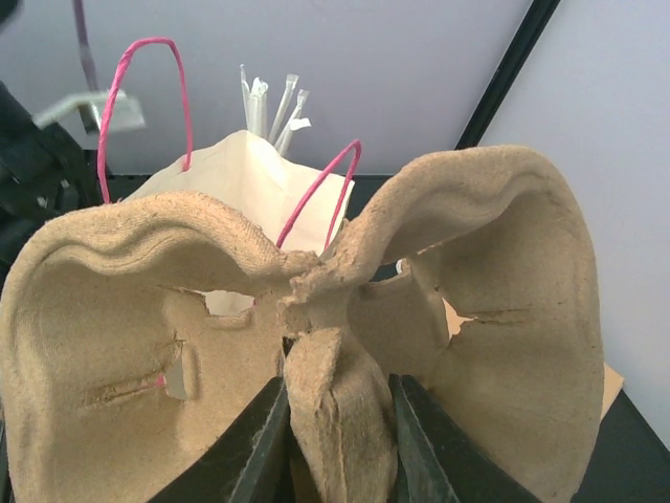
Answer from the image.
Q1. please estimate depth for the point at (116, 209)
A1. That's 9.7 cm.

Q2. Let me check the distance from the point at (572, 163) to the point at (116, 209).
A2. Straight line: 75.5 cm.

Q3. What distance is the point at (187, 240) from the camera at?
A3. Its depth is about 9.2 cm.

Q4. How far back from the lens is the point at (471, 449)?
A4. Its depth is about 6.2 cm.

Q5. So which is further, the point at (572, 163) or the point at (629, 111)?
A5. The point at (572, 163) sits farther back.

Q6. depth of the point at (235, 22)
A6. I'd say 60.0 cm.

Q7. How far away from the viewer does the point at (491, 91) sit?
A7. I'd say 81.6 cm.

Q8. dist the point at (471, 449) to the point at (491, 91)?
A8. Close to 88.6 cm.

